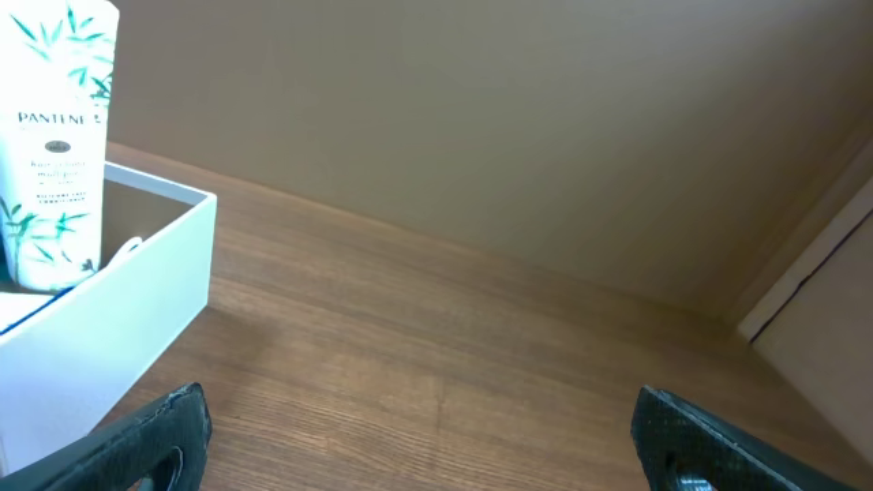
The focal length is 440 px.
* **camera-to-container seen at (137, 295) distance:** 25.2 centimeters
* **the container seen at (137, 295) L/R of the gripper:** left
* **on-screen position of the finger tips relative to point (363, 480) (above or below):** above
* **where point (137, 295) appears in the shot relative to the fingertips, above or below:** above
